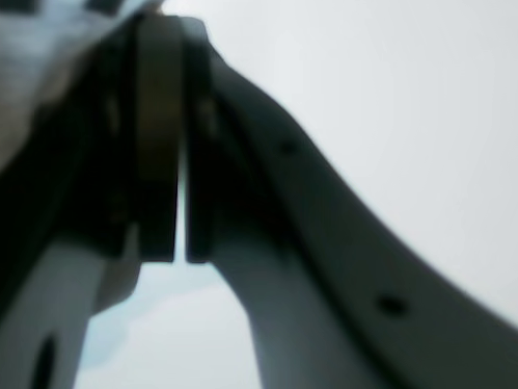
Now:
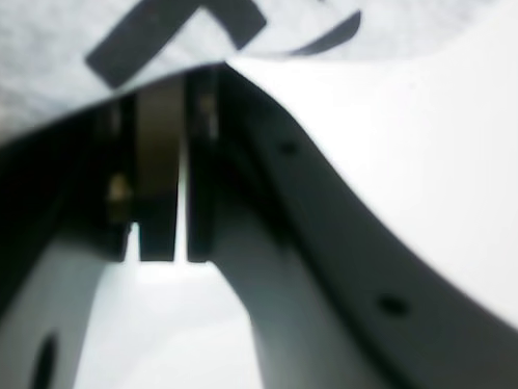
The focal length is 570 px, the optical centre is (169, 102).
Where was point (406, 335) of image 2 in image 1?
on the gripper
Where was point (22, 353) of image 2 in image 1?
on the gripper
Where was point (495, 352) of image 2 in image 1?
on the gripper
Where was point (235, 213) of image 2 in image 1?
on the gripper
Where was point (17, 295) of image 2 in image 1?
on the gripper
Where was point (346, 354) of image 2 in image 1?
on the gripper
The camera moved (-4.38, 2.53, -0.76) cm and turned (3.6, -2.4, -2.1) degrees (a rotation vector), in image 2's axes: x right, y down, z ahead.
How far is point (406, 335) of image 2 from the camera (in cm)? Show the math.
Same point in image 1: it moves with the camera, so can't triangulate
Depth by eye ~ 5.4 cm
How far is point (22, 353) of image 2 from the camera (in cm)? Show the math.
Same point in image 1: it moves with the camera, so can't triangulate
Depth by eye ~ 6.3 cm
